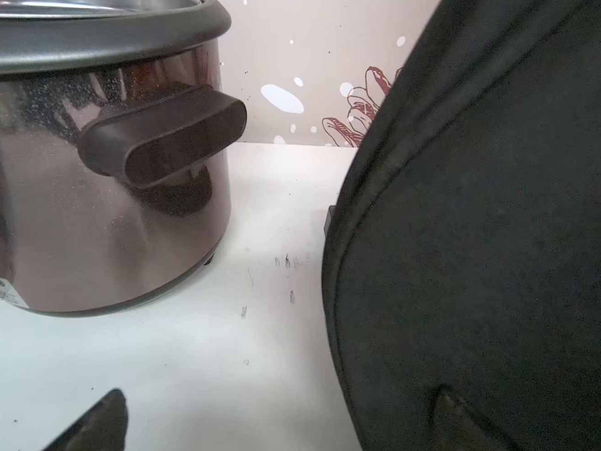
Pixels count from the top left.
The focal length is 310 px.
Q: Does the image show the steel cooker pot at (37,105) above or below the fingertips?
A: above
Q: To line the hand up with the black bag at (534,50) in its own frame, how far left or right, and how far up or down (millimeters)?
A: right: 53 and up: 90
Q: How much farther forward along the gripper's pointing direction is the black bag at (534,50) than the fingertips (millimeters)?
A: 10
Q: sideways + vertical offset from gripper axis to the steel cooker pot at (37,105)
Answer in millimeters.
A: left: 95 and up: 74
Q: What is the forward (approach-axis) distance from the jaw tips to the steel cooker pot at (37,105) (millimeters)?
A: 66
